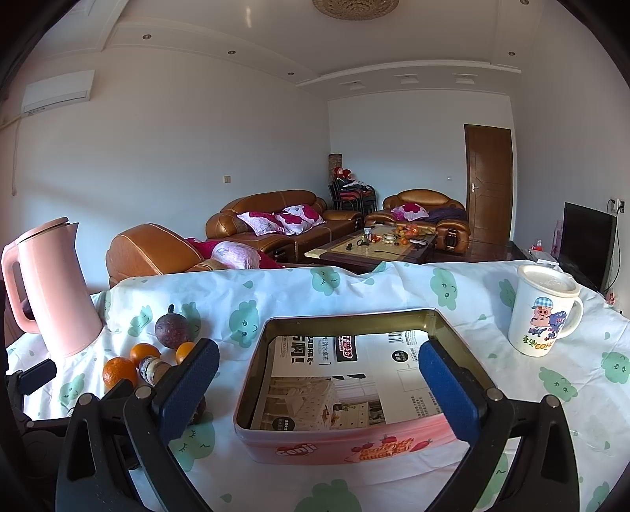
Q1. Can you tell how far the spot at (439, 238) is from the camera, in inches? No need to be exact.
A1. 117 inches or so.

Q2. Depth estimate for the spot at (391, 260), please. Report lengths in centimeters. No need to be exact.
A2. Roughly 156 centimeters.

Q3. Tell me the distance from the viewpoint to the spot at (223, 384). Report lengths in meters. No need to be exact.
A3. 0.22 meters.

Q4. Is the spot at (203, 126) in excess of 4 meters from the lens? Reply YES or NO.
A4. NO

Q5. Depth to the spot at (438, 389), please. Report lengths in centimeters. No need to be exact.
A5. I'd estimate 8 centimeters.

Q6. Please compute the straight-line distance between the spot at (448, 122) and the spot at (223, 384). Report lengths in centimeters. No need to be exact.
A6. It's about 469 centimeters.

